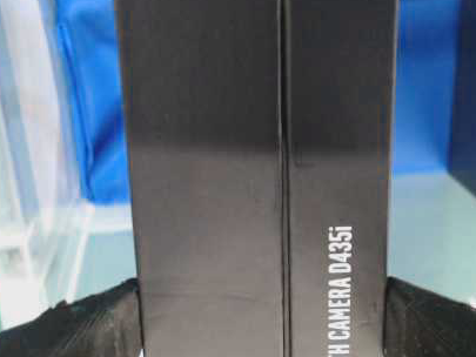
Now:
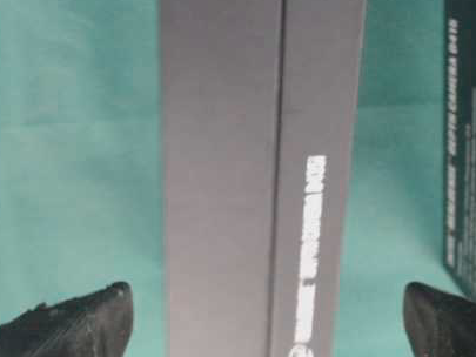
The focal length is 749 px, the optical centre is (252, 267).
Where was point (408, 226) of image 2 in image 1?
out of view
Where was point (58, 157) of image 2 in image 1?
out of view
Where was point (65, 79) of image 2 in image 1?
out of view
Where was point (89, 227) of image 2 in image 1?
out of view
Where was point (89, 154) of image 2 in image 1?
out of view
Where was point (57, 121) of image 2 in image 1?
out of view
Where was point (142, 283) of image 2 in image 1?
out of view
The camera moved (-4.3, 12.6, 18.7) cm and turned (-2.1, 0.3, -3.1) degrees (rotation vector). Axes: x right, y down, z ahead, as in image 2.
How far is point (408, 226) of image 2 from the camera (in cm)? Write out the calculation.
In image 1: out of view, so can't triangulate
Estimated depth ≈ 32.3 cm
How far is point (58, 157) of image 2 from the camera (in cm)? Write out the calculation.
In image 1: out of view, so can't triangulate
Estimated depth ≈ 28.5 cm
